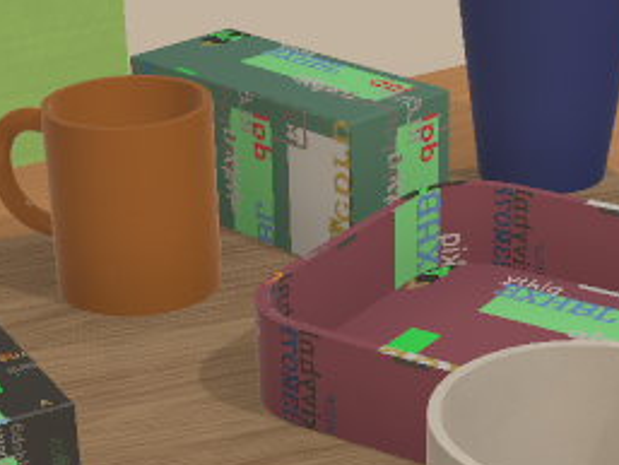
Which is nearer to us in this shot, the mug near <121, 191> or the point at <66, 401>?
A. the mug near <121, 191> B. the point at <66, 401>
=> B. the point at <66, 401>
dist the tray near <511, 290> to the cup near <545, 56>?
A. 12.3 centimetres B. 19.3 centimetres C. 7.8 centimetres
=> A. 12.3 centimetres
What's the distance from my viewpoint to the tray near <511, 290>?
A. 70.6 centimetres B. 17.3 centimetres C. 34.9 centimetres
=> A. 70.6 centimetres
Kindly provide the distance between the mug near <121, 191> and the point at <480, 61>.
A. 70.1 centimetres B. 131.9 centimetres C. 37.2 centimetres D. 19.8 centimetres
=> D. 19.8 centimetres
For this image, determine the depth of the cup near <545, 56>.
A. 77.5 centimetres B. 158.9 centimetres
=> A. 77.5 centimetres
